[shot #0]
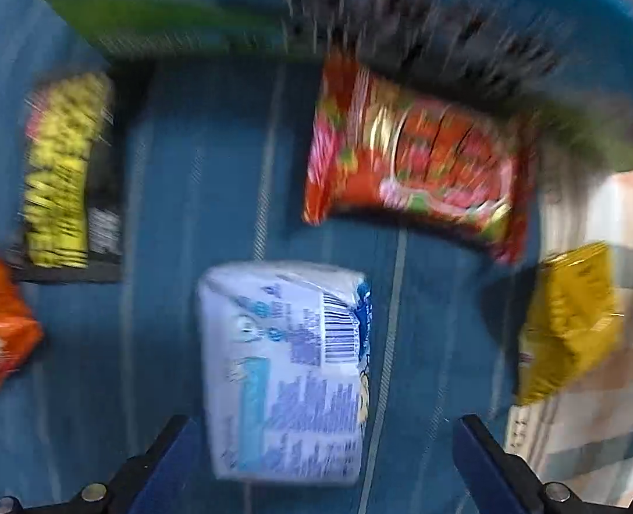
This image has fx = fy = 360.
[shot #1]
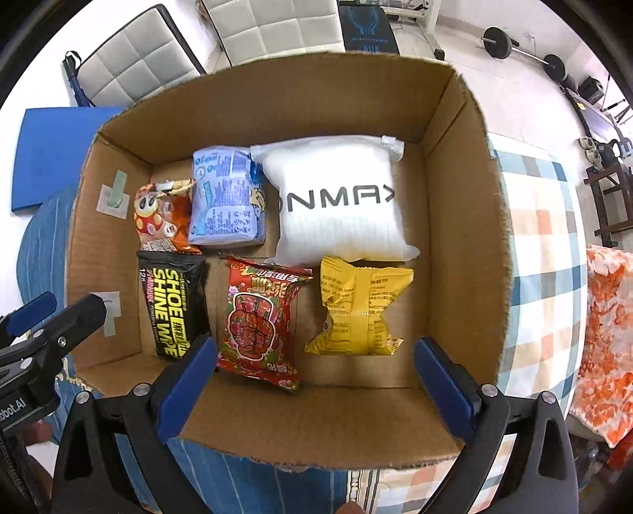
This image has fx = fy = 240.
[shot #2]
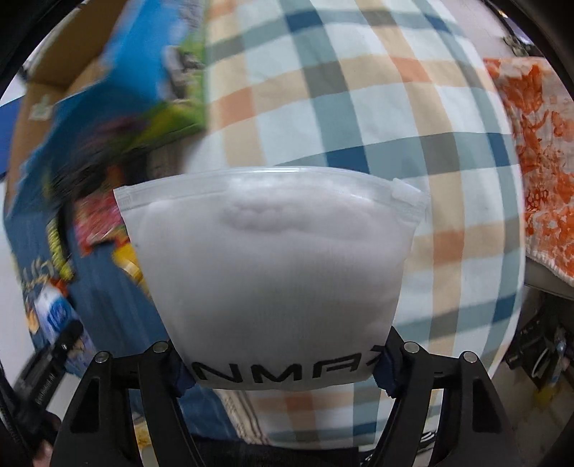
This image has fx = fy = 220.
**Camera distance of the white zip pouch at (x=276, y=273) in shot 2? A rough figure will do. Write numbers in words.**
six centimetres

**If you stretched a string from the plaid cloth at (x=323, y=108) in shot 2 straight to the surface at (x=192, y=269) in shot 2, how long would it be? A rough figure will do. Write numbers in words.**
thirteen centimetres

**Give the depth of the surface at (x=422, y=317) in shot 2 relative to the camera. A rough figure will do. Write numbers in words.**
fourteen centimetres

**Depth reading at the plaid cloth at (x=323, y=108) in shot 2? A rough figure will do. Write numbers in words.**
thirteen centimetres

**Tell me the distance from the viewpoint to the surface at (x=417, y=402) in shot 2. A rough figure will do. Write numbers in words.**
five centimetres

